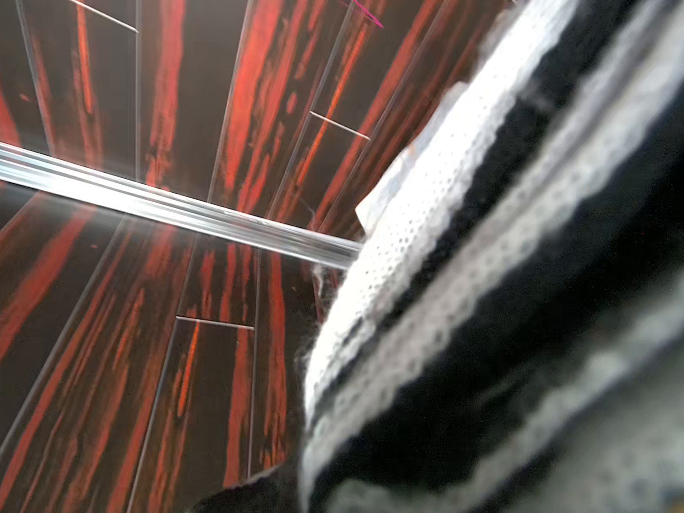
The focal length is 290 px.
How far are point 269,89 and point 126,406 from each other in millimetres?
412

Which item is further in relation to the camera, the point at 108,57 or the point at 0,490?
the point at 108,57

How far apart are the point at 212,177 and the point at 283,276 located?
20.5 cm

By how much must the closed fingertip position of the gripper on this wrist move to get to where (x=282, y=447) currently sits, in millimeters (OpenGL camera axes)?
(-70, -178, -266)

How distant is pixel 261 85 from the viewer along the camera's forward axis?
389mm

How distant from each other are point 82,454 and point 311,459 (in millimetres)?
336

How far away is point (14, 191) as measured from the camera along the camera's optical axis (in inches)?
15.02

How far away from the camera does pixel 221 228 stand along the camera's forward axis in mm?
516

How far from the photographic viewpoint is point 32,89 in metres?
0.342

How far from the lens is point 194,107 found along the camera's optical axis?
392 mm

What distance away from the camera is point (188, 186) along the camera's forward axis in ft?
1.561

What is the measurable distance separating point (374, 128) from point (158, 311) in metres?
0.415

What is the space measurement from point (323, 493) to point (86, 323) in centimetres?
40.4

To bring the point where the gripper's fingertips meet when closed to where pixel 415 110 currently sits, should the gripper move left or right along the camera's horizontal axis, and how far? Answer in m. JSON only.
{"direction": "right", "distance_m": 0.120}

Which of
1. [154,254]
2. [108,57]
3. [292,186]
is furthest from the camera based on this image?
[292,186]

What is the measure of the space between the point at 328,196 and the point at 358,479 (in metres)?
0.502

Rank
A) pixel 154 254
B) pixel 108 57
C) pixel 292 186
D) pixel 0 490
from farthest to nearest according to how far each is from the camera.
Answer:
pixel 292 186 > pixel 154 254 > pixel 108 57 > pixel 0 490

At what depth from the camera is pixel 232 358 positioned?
0.398 meters

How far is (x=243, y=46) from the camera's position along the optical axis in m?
0.354

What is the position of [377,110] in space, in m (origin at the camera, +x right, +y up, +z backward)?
(0.053, 0.211, -0.449)

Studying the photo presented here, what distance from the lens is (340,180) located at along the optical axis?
52.9 centimetres

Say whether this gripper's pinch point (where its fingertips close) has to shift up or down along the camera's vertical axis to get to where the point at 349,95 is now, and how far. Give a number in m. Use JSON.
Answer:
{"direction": "up", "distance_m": 0.272}

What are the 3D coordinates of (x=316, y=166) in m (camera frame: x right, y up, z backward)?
(-0.047, 0.147, -0.500)

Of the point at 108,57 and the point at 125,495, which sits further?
the point at 108,57

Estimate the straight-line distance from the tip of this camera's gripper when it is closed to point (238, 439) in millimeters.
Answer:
317

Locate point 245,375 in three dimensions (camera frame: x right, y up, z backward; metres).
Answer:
(-0.136, -0.156, -0.391)
